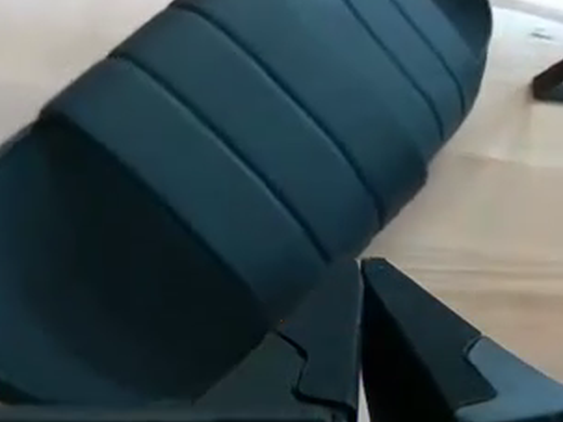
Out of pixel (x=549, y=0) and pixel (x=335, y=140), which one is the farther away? Pixel (x=549, y=0).
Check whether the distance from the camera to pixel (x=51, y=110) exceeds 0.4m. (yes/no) No.
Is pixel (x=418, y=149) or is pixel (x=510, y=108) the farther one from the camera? Pixel (x=510, y=108).
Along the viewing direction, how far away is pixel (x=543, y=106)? 0.310m.
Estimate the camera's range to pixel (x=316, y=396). 0.060m.
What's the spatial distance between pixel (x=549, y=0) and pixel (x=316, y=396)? 0.339m.
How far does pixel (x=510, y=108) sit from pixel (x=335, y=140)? 0.178m.
